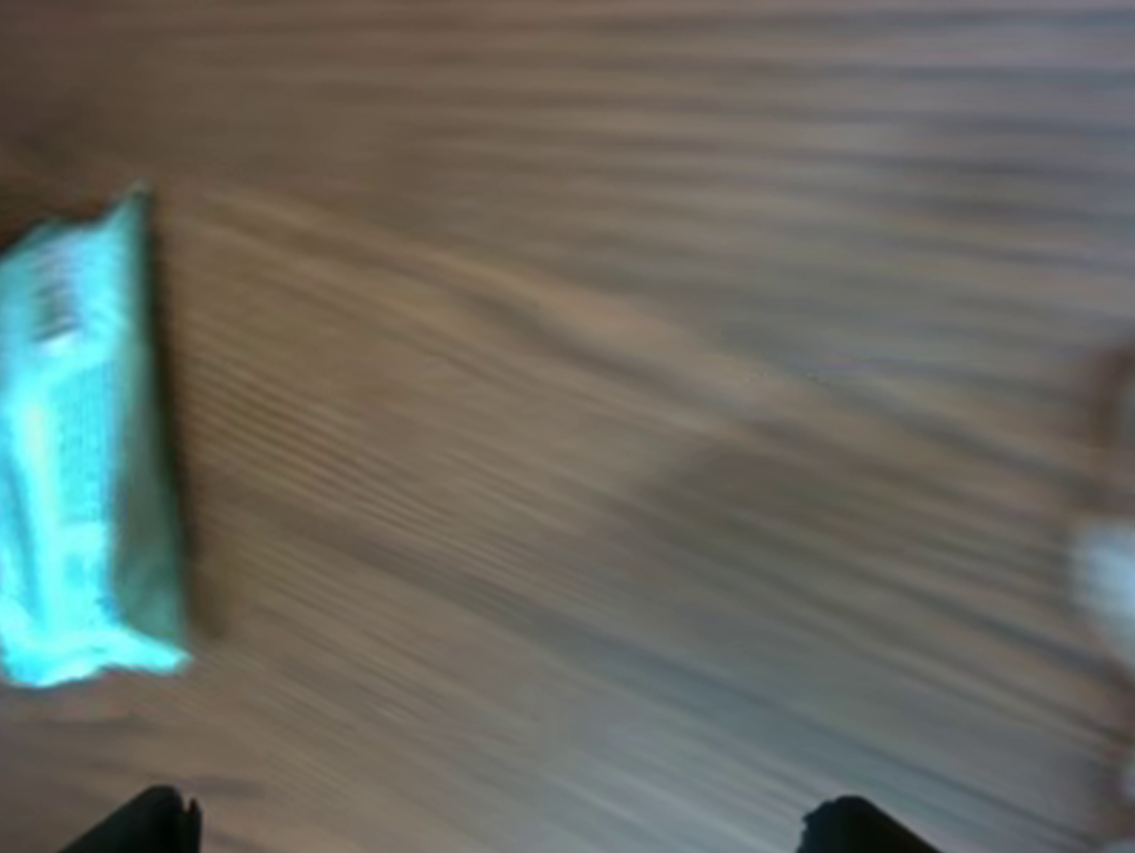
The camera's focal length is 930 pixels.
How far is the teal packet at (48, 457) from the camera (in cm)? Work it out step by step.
Real span ≈ 12.1 cm
Edges: (27, 237), (71, 680)
Span in the image = sqrt((71 - 27)^2 + (680 - 237)^2) = 445 px
Depth = focal length * real span / span in the image = 930 * 12.1 / 445 = 25.3 cm
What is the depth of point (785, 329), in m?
0.182
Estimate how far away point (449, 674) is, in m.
0.234
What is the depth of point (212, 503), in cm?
25.8
